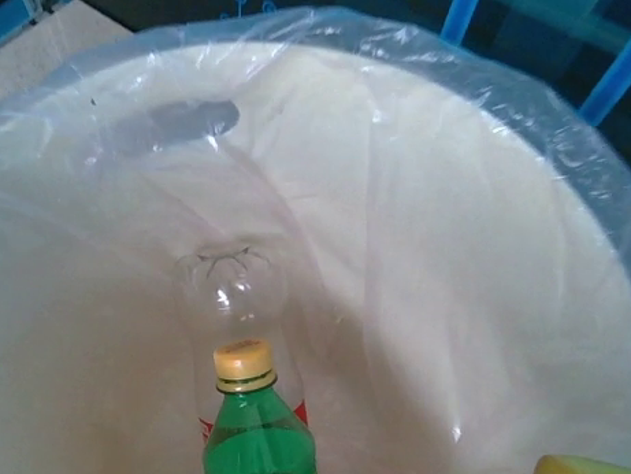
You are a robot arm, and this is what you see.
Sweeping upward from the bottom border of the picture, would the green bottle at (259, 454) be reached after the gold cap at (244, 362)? no
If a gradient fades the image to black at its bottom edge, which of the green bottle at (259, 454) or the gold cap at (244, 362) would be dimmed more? the green bottle
